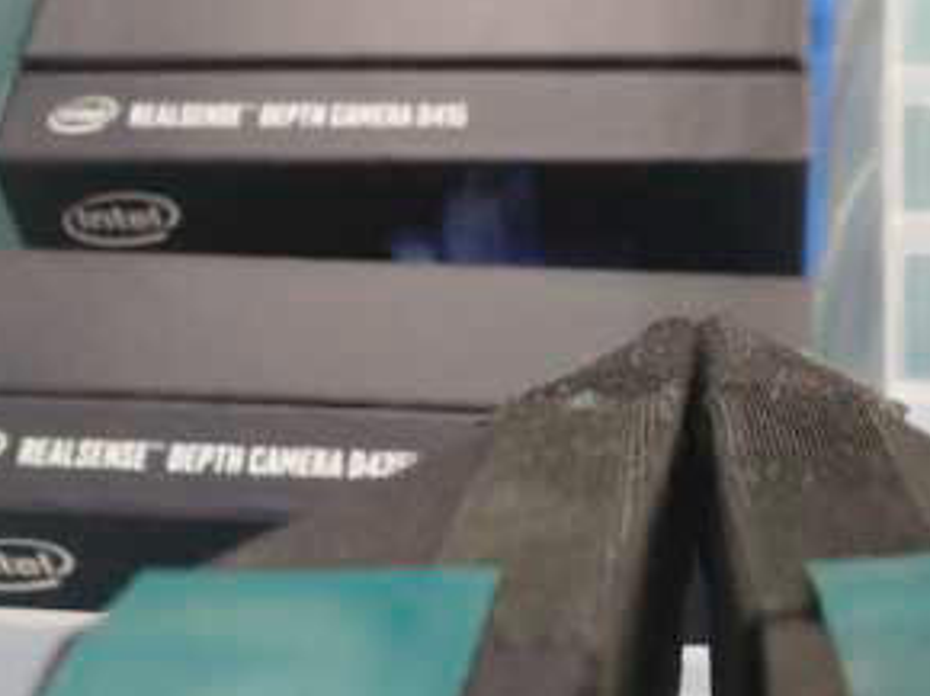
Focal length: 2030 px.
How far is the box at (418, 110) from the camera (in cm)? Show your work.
True size ≈ 14.2 cm
Edges: (4, 110), (806, 110)
Size in the image = 806 - 4 = 802 px
Distance from the camera = focal length · true size / size in the image = 2030 · 14.2 / 802 = 35.9 cm
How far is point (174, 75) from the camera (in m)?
0.367
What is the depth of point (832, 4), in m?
0.415
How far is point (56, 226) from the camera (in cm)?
36.6
